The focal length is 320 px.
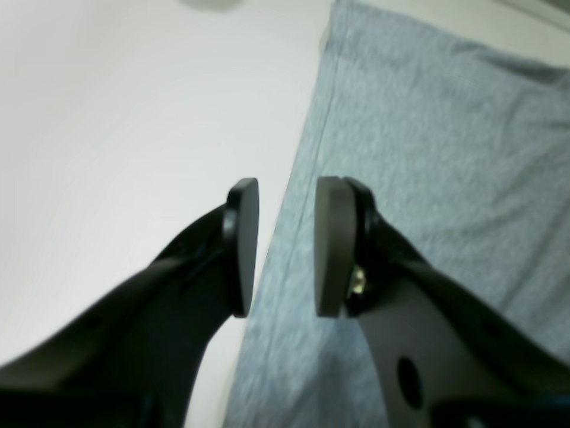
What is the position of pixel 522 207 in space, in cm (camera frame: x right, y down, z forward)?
(25.0, -0.7, 32.8)

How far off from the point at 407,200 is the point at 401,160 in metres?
0.047

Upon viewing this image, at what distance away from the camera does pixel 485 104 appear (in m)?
0.386

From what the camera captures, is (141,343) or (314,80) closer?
(141,343)

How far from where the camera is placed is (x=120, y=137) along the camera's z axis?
0.984 feet

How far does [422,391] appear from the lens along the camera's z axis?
0.068 metres

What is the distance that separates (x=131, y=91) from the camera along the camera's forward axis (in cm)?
32.3

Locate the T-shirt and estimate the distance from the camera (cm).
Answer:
(478, 196), 32.7 cm

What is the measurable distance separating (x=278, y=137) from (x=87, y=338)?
0.286 m

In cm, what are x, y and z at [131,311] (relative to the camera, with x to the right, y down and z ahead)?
(-3.0, 1.9, 6.4)

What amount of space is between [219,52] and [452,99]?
27.9 cm

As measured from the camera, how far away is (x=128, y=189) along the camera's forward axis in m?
0.280

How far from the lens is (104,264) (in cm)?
25.1

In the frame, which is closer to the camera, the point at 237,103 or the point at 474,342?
the point at 474,342

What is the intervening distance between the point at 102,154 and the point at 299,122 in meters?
0.186

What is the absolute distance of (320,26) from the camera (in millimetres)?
405

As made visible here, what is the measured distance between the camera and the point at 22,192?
0.876ft

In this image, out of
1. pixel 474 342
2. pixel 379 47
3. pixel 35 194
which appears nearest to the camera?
pixel 474 342
